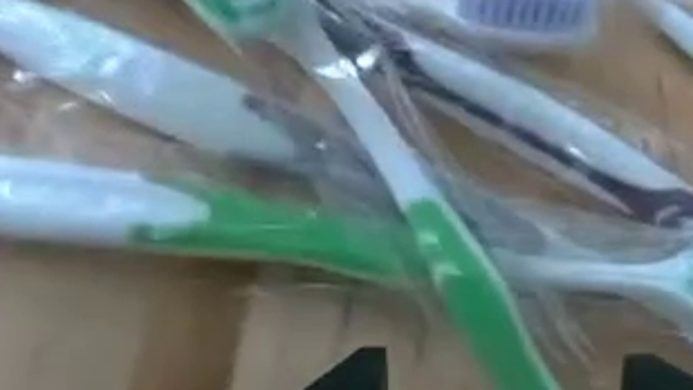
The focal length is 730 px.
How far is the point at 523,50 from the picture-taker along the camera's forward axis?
0.160 meters

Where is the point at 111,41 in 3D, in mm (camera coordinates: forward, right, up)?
(143, -42, 28)

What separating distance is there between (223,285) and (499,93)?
0.068 metres

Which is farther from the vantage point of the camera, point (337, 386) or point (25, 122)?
point (25, 122)

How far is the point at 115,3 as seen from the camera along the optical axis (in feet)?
0.496

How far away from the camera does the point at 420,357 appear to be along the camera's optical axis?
0.438 ft

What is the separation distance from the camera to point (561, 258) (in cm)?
13.9

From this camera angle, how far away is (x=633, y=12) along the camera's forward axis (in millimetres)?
171

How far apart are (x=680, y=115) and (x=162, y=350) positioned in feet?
0.402

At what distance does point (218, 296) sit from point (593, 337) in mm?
72

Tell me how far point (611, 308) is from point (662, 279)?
1.2 centimetres

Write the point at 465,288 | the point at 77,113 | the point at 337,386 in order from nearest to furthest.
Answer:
the point at 337,386
the point at 465,288
the point at 77,113

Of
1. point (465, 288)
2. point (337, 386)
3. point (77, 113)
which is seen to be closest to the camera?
point (337, 386)

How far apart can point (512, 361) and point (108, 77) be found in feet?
0.292

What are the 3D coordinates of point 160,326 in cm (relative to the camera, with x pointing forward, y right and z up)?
(13.0, -3.2, -2.3)

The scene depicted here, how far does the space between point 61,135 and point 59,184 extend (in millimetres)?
15

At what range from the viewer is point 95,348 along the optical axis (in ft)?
0.417

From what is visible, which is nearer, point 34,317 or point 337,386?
point 337,386

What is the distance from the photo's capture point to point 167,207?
13.0cm

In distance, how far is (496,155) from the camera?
15.1cm

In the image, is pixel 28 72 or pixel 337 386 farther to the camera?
pixel 28 72

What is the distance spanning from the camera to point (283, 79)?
0.148 meters

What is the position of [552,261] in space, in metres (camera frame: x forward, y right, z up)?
(0.139, 0.041, -0.013)
